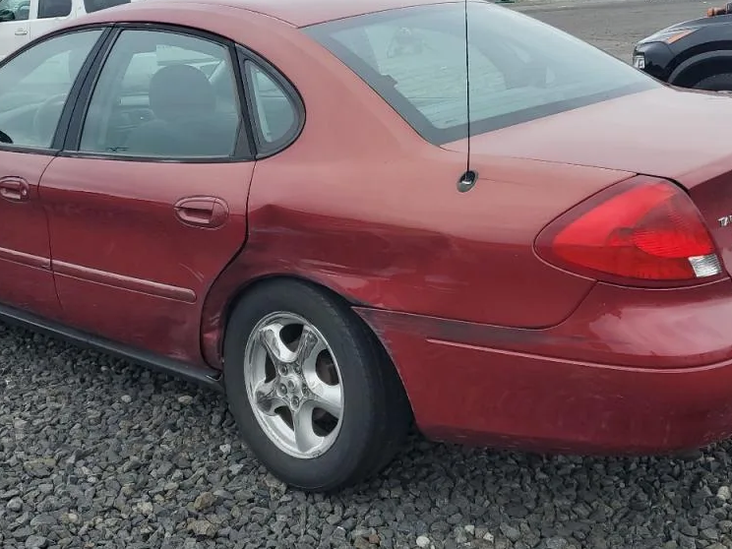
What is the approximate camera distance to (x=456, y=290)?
8.46ft

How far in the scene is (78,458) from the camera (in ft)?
11.3

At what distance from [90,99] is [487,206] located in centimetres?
177

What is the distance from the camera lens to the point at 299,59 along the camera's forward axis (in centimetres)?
303

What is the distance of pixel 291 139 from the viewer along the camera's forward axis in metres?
2.96

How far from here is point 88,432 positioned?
3.61 m

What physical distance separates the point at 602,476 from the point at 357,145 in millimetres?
1303

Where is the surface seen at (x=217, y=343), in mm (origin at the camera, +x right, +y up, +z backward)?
(-476, -222, -3207)

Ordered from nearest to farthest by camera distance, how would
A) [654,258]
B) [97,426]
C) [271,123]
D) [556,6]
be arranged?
[654,258]
[271,123]
[97,426]
[556,6]

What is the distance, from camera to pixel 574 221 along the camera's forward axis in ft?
7.98

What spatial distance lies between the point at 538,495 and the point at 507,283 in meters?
0.89

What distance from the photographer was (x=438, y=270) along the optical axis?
2592 millimetres

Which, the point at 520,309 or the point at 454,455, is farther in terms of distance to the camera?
the point at 454,455

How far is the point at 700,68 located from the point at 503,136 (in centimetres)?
504

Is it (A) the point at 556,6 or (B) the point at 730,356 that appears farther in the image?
(A) the point at 556,6

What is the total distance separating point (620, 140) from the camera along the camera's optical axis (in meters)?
2.71

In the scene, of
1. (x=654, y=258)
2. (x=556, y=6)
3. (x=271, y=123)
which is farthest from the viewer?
(x=556, y=6)

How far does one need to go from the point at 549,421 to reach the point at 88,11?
10646 mm

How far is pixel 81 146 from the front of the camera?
3590mm

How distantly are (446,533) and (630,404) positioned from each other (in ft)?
2.48

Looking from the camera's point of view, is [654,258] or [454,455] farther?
[454,455]

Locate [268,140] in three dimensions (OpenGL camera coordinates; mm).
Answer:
(-299, 409, -3023)

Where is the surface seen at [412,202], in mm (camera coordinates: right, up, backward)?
(123, 192, -2642)
